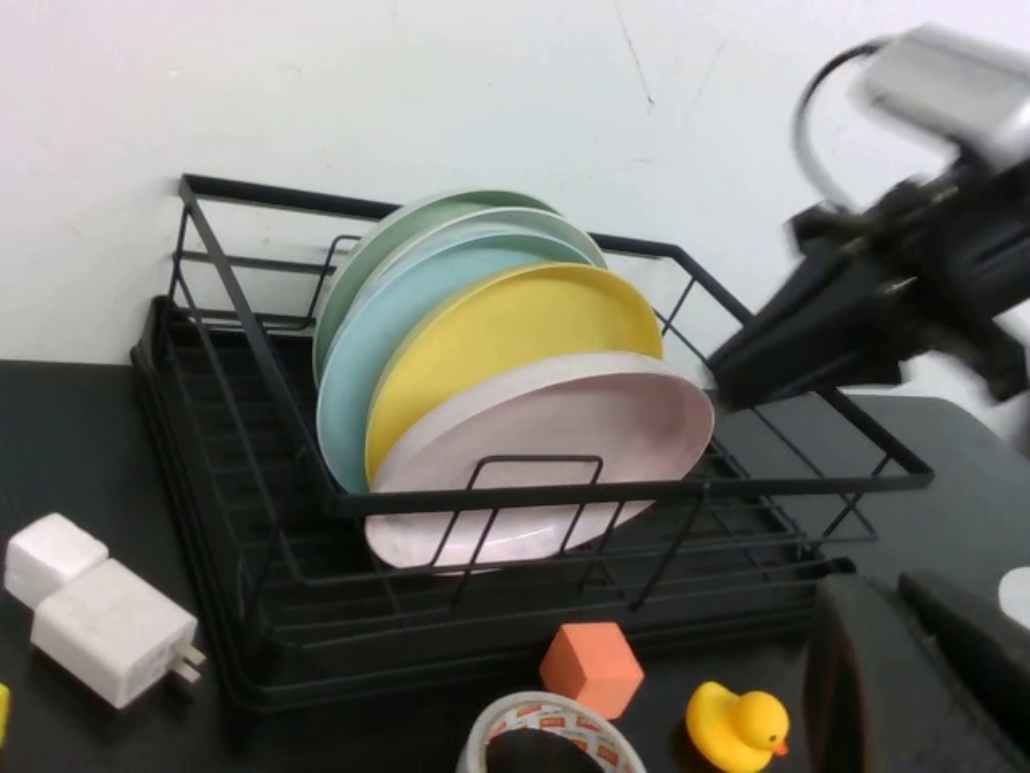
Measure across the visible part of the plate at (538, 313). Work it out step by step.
Actual span ≈ 16.2 cm
Edge pixels: (372, 403), (636, 291)
Apparent span = √((636 − 372)² + (403 − 291)²) = 287 px
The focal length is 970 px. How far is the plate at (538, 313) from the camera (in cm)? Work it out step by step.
Distance from the camera = focal length × actual span ÷ apparent span = 970 × 16.2 ÷ 287 = 54.8 cm
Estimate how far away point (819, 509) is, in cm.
87.3
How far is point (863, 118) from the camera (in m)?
0.876
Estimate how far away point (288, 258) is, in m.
0.711
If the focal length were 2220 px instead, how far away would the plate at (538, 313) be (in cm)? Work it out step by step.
Distance from the camera = focal length × actual span ÷ apparent span = 2220 × 16.2 ÷ 287 = 125.3 cm
